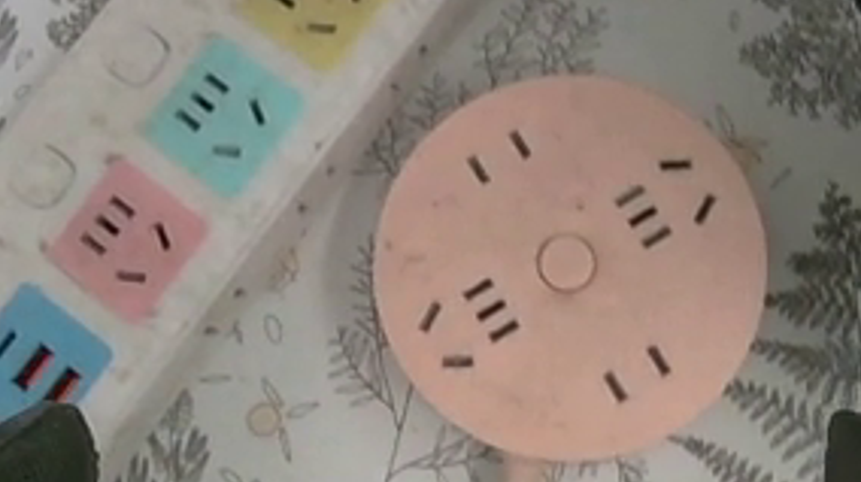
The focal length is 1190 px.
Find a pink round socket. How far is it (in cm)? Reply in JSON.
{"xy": [571, 234], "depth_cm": 30.4}
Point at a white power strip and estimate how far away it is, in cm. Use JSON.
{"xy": [162, 168], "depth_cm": 32.0}
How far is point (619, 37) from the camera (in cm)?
34.1
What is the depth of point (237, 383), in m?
0.340
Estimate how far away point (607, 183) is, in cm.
30.6
